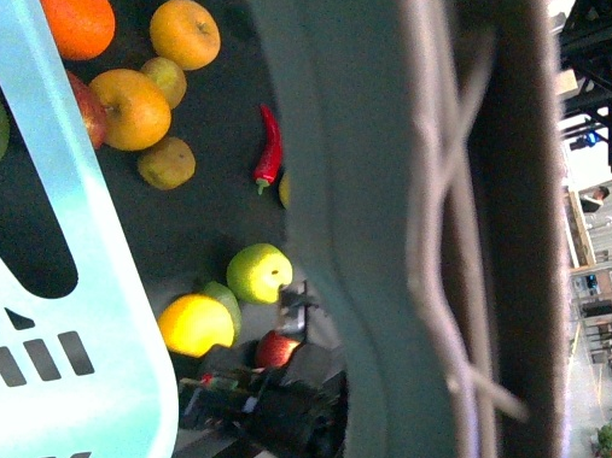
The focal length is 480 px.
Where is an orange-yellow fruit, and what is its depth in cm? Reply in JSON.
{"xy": [185, 34], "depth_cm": 56.4}
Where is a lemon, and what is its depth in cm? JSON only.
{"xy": [196, 323], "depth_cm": 51.1}
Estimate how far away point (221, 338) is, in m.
0.541
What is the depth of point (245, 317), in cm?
63.1
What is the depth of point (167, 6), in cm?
55.9
